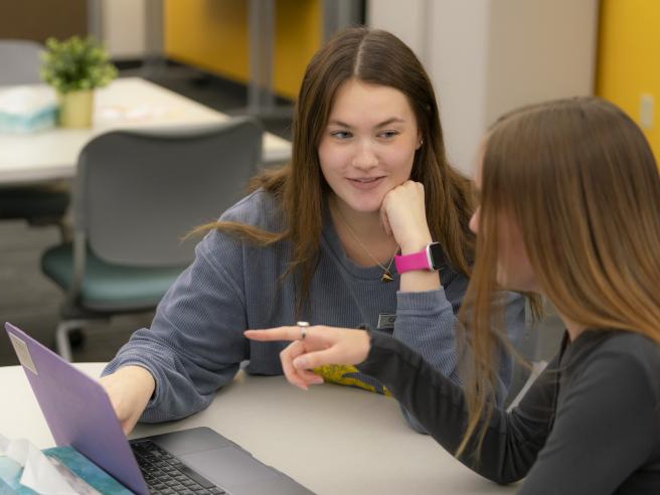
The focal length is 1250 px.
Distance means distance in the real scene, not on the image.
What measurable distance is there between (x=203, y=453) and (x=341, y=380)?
1.12 ft

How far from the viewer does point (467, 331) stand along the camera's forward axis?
150cm

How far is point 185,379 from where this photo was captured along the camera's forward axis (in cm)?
171

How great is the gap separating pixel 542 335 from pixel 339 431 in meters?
1.40

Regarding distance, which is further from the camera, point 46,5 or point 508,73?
point 46,5

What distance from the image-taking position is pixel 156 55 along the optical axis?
8597 mm

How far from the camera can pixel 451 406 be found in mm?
1515

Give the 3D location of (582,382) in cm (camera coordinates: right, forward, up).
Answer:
(25, 125, -13)

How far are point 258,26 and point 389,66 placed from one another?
17.7 ft

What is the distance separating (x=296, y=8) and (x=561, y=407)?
6.08m

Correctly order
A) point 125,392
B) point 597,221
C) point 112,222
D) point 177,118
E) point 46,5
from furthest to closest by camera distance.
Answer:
point 46,5 → point 177,118 → point 112,222 → point 125,392 → point 597,221

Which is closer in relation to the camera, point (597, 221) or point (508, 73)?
point (597, 221)

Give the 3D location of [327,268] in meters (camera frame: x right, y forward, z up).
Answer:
(0.00, 1.91, -0.03)

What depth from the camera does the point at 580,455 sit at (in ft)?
4.06

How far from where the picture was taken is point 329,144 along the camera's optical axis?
1.87 meters

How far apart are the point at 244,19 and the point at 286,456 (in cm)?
635

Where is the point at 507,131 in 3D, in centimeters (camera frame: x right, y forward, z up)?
(18, 126, 12)

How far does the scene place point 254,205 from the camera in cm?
193

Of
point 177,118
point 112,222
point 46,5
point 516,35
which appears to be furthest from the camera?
point 46,5

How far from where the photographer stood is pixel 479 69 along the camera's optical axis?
5.02 m

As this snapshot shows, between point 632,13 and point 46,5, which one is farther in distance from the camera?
point 46,5

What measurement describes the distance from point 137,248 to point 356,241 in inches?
51.5

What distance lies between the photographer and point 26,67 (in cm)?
457
